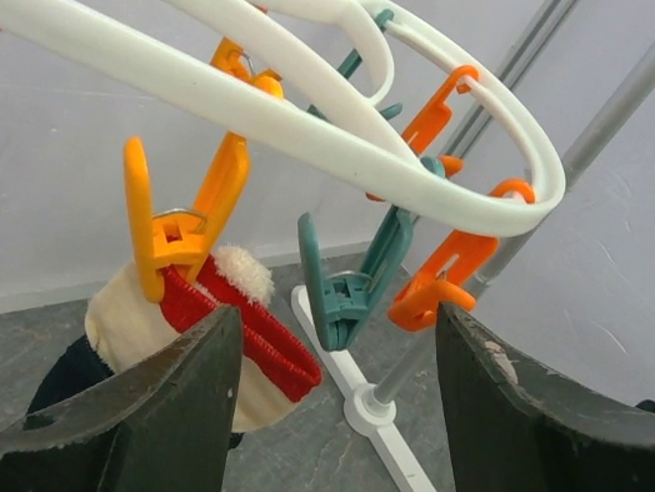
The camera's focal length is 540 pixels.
Give the depth of the spot at pixel (69, 114) relative to the camera. In millimetres, please. No need to be exact. Leave out the unit.
Answer:
468
Where along the depth axis is the spot at pixel (456, 147), counting from the camera in millimetres? No need to be exact. Leave out the unit.
Answer:
848
Range to the spot at pixel (621, 251) in millimetres? No need to be exact. Leave out the unit.
Answer:
702
How far off is the spot at pixel (204, 425) from whoever took this picture in millimetres? No need to be exact. Leave out the unit.
Answer:
107
Looking at this photo, what's the depth of the spot at pixel (200, 159) in millimetres? No need to be exact. Leave out the unit.
Answer:
591
Which one is less deep in the scene, the spot at pixel (256, 0) or the spot at pixel (81, 218)?
Answer:
spot at pixel (256, 0)
Find the distance between the spot at pixel (621, 251) and the spot at pixel (81, 218). In millimetres, please. No need to be exact. Leave out the unit.
Answer:
658
